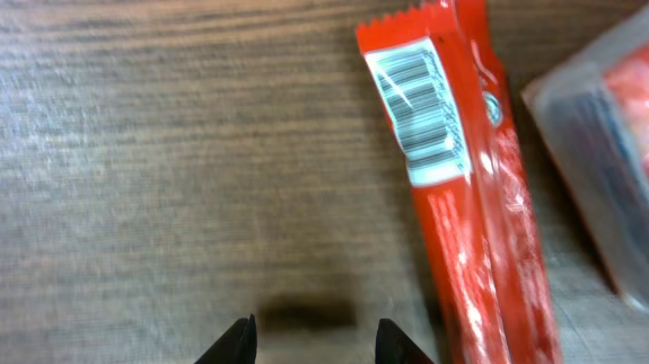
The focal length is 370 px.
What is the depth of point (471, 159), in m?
0.085
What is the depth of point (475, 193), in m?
0.087
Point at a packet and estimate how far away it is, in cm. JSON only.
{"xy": [436, 68], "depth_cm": 8.2}
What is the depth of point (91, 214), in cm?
9.3
